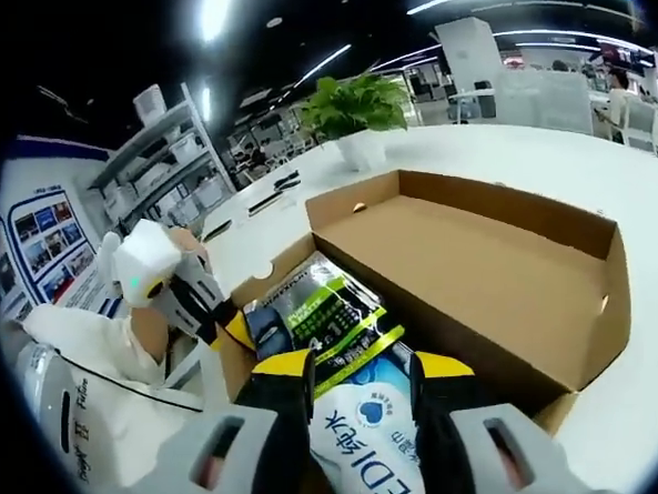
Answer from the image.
Q: Estimate the distance between the camera and the spot at [377, 190]. (Unit: centimetres)
A: 32.1 cm
Q: How far is the spot at [262, 239] away from the box at [469, 279] (centimetres)?
A: 54.3 cm
Q: Next, the distance between the spot at [478, 249] and the spot at [201, 189]. (Unit: centimetres)
A: 238.1 cm
Q: Depth of the box at [469, 279] from the viewer (centimetres)?
A: 14.4 cm
Q: Tell me how far into the scene the spot at [196, 286] sits, measured from the camera. (Unit: centimetres)
A: 22.1 cm
